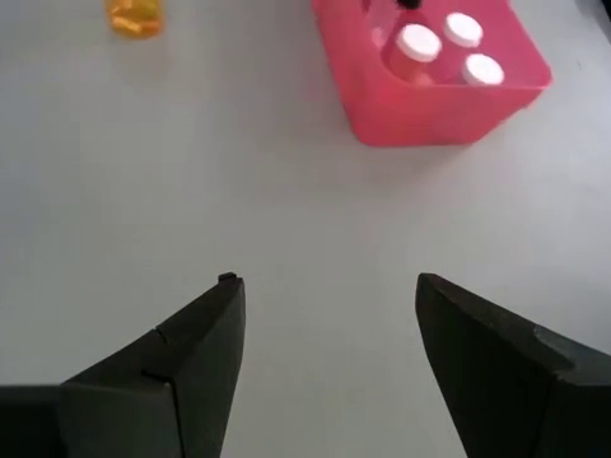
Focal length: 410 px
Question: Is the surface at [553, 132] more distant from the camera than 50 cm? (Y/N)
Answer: N

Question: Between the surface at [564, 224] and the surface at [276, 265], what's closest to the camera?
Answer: surface at [276, 265]

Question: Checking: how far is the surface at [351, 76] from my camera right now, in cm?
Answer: 28.1

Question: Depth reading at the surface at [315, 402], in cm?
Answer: 21.1

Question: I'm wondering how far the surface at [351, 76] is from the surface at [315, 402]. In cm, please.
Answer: 20.6

